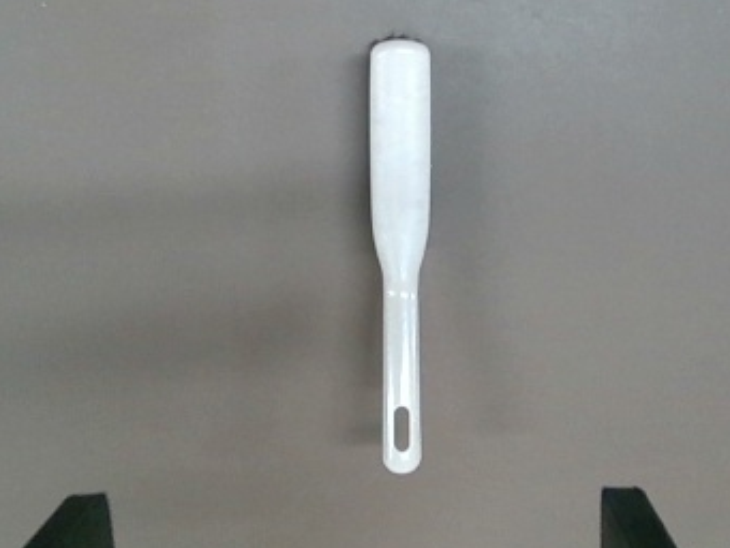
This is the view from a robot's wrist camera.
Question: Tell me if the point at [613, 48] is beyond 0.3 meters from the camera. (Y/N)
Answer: Y

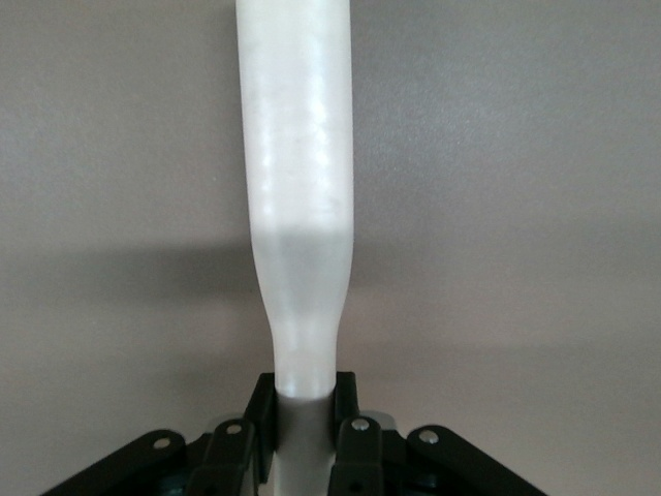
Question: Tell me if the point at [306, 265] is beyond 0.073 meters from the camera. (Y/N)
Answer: Y

